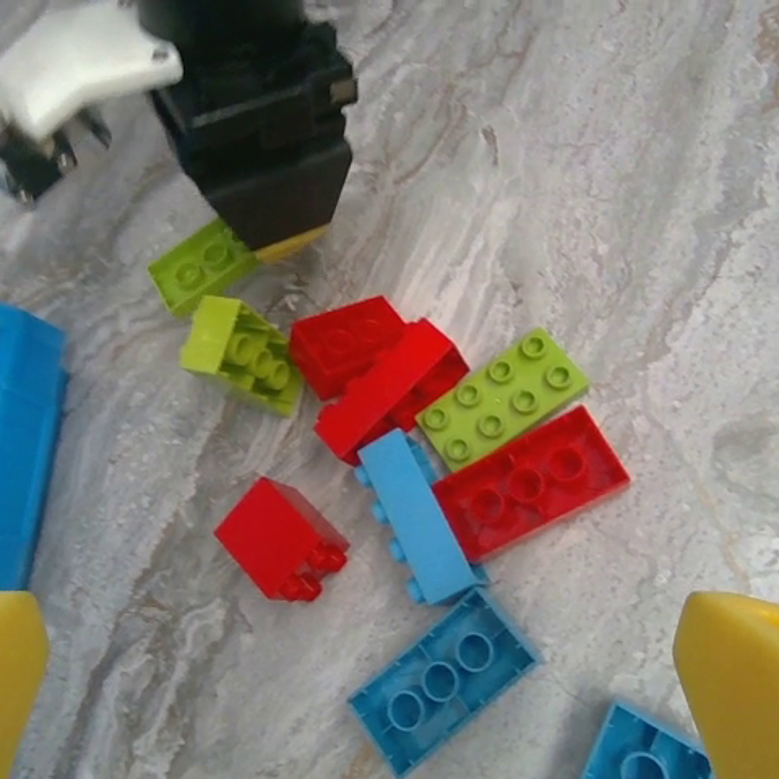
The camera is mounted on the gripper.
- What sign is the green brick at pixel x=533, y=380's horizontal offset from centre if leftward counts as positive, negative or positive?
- Negative.
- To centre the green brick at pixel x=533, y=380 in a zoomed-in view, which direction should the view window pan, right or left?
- Right.
